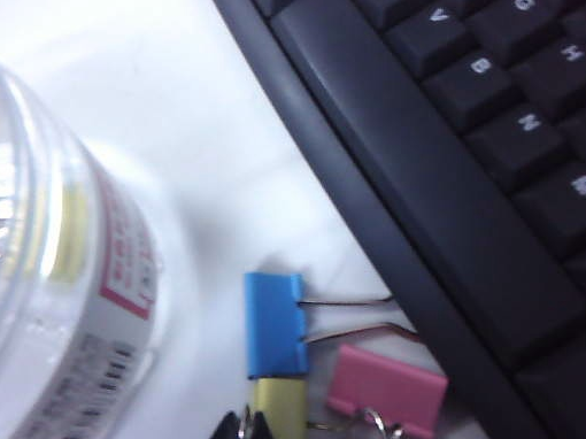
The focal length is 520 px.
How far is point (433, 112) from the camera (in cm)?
13.1
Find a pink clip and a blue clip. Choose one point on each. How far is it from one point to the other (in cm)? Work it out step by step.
Pink clip: at (407, 393), depth ≈ 12.1 cm
Blue clip: at (276, 318), depth ≈ 13.1 cm
Difference in the image plane ≈ 3.4 cm
Depth difference = 13.1 − 12.1 = 1.0 cm
Straight-line distance = √(difference in the image plane² + depth difference²) = √(3.4² + 1.0²) = 3.5 cm
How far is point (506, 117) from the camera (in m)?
0.128
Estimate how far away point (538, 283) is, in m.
0.114
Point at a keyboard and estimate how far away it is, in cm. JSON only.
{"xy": [463, 89], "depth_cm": 13.2}
